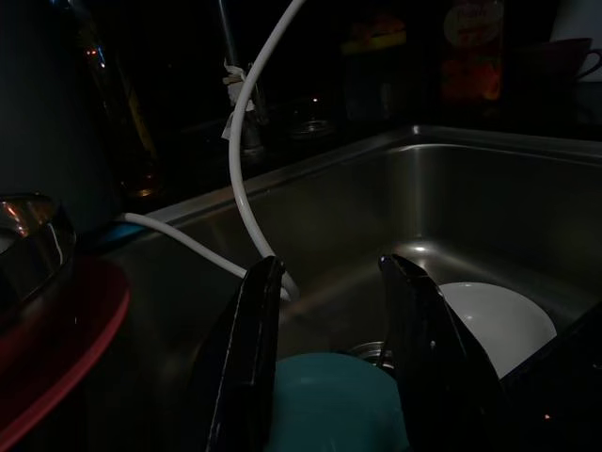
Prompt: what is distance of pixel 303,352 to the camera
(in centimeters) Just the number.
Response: 48.4

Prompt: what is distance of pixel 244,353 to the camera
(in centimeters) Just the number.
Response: 7.1

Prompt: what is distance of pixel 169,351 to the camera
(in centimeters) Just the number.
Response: 43.8

